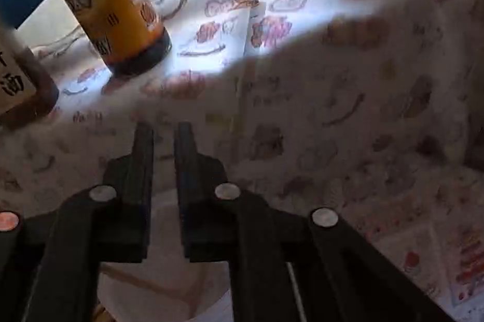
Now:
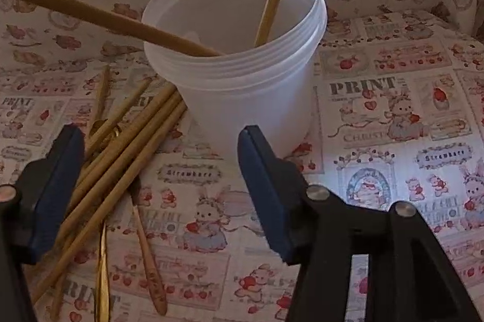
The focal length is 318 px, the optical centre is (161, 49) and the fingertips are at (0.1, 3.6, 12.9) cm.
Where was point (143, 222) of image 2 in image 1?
out of view
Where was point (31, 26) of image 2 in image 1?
[23, 203]
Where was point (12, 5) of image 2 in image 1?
[1, 185]
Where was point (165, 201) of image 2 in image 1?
out of view
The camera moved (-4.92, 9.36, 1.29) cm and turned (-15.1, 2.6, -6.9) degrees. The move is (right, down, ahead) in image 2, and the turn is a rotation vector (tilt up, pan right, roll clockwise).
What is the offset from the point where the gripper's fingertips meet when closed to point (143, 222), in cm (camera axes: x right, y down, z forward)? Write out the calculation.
Match in image 1: out of view, so can't triangulate
Depth ≈ 18.3 cm
Right of the camera ≈ -1.2 cm
Down from the camera ≈ 11.2 cm
Offset = (right, down, depth) − fingertips = (-1.2, 11.2, 18.3) − (0.1, 3.6, 12.9) = (-1.3, 7.6, 5.4) cm
Between the fingers? no
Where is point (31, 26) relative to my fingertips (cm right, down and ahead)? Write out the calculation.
Match in image 1: (23, 203)
Lens distortion: too large to triangulate
Depth ≈ 32.1 cm
Right of the camera ≈ -14.0 cm
Down from the camera ≈ -2.5 cm
Offset = (right, down, depth) − fingertips = (-14.0, -2.5, 32.1) − (0.1, 3.6, 12.9) = (-14.1, -6.1, 19.2) cm
Between the fingers? no
